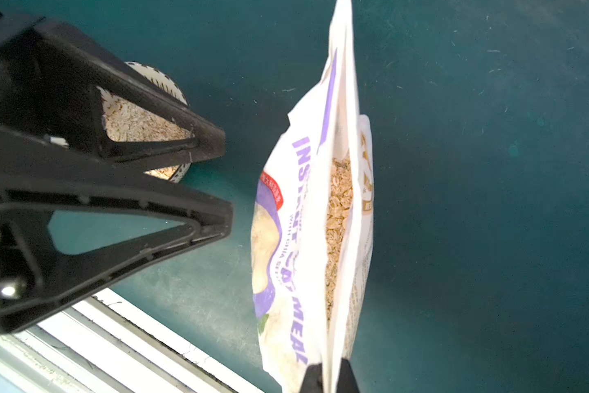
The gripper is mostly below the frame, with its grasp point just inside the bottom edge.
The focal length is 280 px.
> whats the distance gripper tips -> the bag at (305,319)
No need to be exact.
Around 2 cm.
